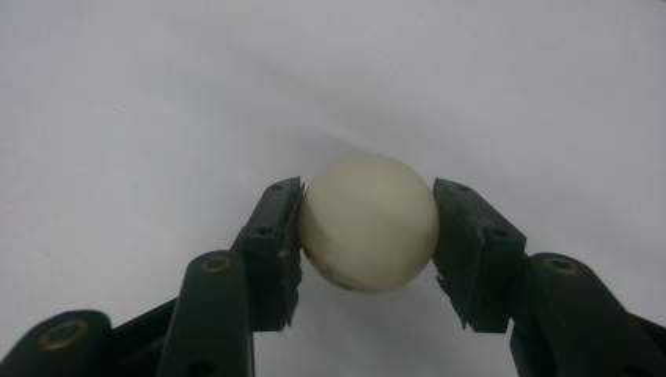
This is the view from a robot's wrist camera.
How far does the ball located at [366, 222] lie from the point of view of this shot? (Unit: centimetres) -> 6.9
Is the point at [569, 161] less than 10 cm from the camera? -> No.
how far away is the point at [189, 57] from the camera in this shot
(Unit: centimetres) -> 17.1
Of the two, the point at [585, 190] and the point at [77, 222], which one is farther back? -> point at [585, 190]
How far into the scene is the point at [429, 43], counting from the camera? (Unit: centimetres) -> 18.6
